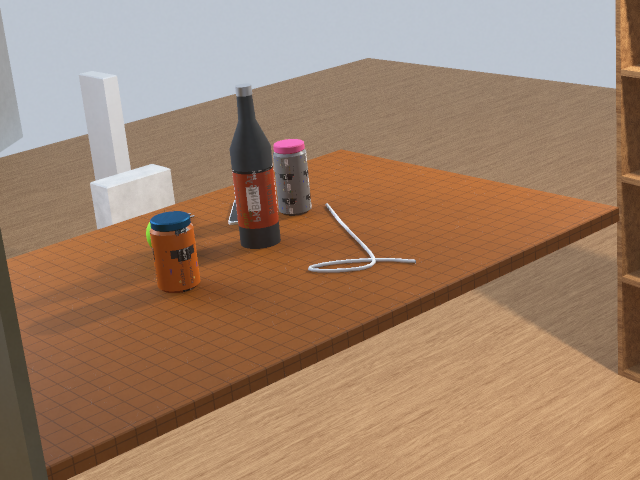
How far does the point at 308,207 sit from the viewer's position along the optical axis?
2394 millimetres

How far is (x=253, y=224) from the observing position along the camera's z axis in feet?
7.25

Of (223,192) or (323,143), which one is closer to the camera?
(223,192)

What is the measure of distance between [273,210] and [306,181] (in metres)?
0.18

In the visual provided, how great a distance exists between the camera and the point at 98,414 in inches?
65.03

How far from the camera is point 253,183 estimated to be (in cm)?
218.4

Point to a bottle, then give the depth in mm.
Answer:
[253,177], 2180 mm

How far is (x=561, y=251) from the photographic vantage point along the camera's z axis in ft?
15.24

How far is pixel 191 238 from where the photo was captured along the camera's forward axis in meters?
2.04

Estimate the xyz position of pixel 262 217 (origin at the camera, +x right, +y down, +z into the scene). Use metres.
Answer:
(-0.106, -0.041, 2.208)

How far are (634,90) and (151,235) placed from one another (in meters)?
1.81

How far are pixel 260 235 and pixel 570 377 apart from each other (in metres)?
1.73

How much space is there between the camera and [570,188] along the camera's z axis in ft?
17.60

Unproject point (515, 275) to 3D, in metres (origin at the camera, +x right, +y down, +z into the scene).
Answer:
(0.727, 0.132, 4.457)

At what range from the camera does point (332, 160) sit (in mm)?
2744

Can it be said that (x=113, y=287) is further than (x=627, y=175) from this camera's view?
No

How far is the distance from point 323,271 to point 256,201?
0.21 meters

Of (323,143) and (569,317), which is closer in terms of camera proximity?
(569,317)
